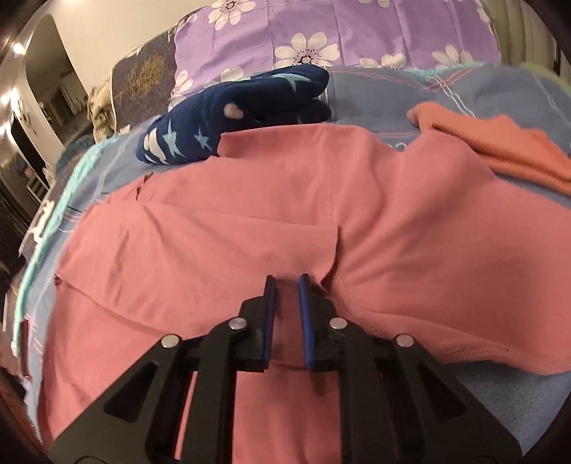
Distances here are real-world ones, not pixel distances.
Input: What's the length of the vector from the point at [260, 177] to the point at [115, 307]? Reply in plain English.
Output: A straight line from the point at [260, 177] to the point at [115, 307] would be 16.3 cm long.
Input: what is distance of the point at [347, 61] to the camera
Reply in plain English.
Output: The distance from the camera to the point at [347, 61] is 57.3 cm.
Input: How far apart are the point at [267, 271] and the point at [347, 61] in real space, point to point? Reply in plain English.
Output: Going straight from the point at [267, 271] to the point at [347, 61] covers 77.3 cm.
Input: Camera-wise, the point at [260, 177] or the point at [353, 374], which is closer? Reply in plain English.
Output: Between the point at [260, 177] and the point at [353, 374], the one closer to the camera is the point at [353, 374].
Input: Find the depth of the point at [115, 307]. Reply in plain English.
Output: The distance between the lens and the point at [115, 307] is 13.1 cm.
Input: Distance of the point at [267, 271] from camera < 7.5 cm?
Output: no
